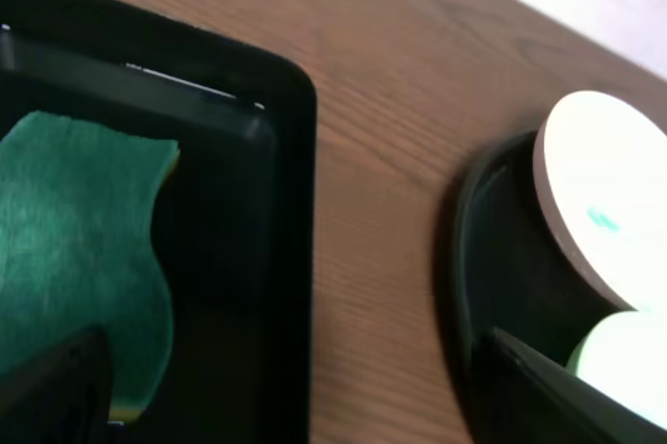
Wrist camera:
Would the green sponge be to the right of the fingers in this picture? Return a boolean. false
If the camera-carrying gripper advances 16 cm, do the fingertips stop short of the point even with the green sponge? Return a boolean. false
